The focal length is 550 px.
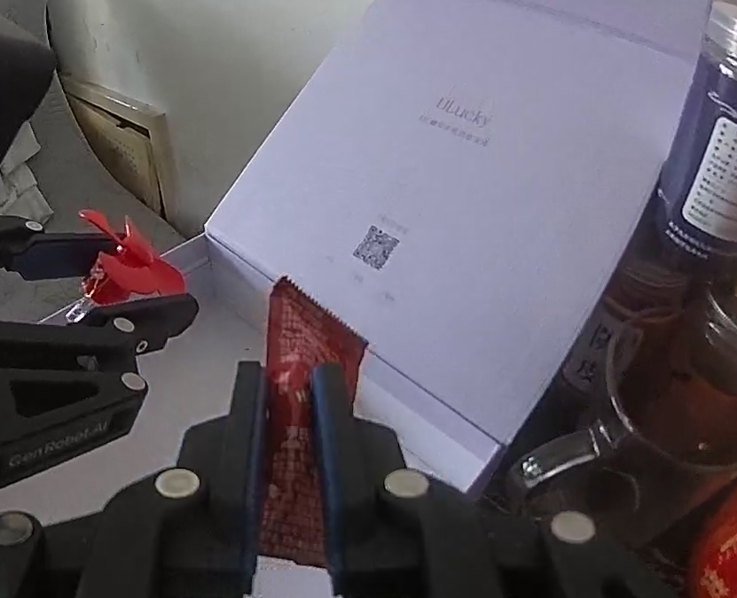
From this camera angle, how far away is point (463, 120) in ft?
0.929

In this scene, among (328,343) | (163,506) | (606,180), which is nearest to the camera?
(163,506)

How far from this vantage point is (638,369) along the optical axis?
10.36 inches

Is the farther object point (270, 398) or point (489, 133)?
point (489, 133)

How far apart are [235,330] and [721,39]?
316 millimetres

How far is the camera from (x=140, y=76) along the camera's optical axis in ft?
2.507

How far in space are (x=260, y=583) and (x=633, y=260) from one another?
230 millimetres

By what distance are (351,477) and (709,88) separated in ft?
0.699

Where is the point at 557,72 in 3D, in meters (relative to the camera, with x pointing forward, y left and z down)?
(0.270, -0.108, -0.120)

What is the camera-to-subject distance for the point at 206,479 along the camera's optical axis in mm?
79

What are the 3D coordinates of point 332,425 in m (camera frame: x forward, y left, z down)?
(0.094, 0.006, 0.022)

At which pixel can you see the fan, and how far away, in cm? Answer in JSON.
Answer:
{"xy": [132, 275], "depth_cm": 19.3}

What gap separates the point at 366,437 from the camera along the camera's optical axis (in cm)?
9.6

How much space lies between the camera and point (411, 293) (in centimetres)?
26.8

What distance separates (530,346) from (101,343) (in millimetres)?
177

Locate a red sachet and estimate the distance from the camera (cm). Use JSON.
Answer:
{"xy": [292, 330], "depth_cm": 12.8}

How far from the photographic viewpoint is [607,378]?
0.202 meters

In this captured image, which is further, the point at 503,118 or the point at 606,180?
the point at 503,118

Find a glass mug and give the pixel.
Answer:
(673,418)

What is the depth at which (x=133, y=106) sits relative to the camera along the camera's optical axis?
811mm
